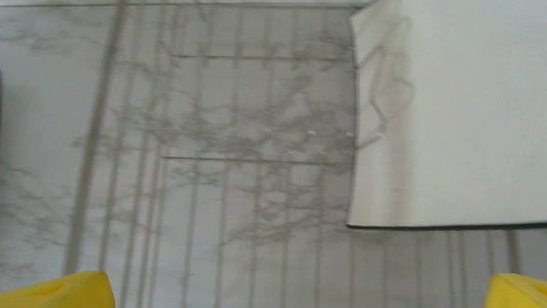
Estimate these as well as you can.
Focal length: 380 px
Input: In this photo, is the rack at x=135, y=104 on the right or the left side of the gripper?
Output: Left
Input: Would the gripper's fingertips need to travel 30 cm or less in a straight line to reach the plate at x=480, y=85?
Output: Yes
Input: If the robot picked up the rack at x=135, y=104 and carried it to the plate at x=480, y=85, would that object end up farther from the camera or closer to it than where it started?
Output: Closer
